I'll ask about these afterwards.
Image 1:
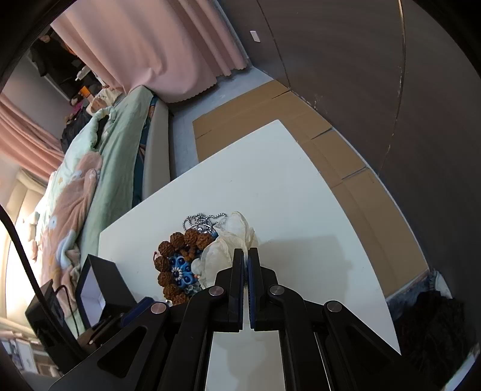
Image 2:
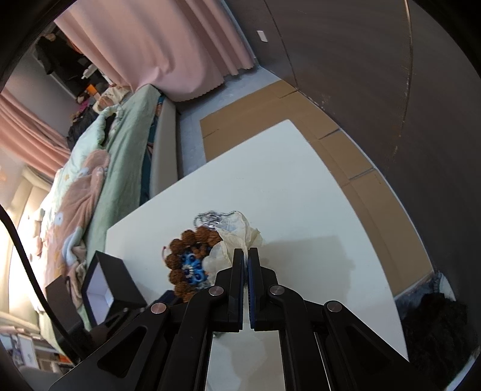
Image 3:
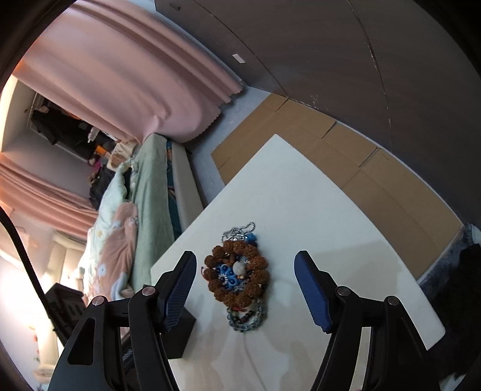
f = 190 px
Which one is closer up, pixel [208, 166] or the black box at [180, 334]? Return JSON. {"result": "black box at [180, 334]"}
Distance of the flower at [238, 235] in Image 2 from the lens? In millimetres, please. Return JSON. {"result_mm": 132}
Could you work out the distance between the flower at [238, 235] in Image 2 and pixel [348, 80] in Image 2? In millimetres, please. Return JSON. {"result_mm": 670}
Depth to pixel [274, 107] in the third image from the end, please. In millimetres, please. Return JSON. {"result_mm": 941}
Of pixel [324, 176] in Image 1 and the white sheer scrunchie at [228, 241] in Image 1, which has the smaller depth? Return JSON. {"result": "white sheer scrunchie at [228, 241] in Image 1"}
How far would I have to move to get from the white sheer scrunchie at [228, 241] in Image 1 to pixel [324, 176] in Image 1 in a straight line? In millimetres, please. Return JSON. {"result_mm": 641}
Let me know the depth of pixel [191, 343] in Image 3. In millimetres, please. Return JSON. {"result_mm": 251}
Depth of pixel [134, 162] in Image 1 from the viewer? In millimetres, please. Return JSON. {"result_mm": 625}
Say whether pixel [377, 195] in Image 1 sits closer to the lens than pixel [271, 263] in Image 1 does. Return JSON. {"result": false}
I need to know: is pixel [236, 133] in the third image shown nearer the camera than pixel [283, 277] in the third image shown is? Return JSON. {"result": false}
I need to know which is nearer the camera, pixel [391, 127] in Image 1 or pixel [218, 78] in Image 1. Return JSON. {"result": "pixel [391, 127] in Image 1"}
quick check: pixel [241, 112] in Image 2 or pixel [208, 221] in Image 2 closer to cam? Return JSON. {"result": "pixel [208, 221] in Image 2"}
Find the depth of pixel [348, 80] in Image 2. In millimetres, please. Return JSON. {"result_mm": 455}
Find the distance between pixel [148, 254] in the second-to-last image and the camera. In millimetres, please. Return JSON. {"result_mm": 259}
